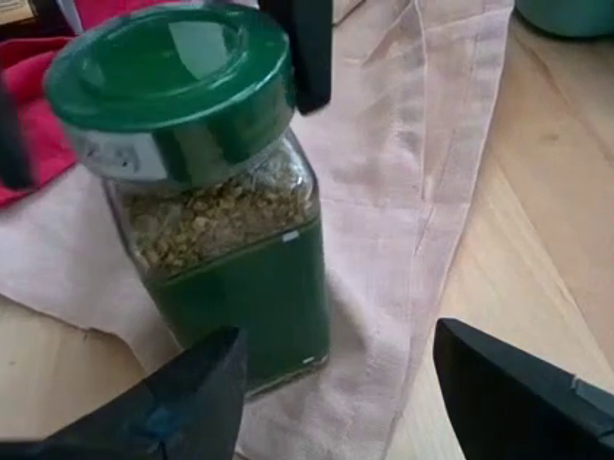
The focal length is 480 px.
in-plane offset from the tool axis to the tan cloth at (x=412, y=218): 1.4 in right, 0.2 in up
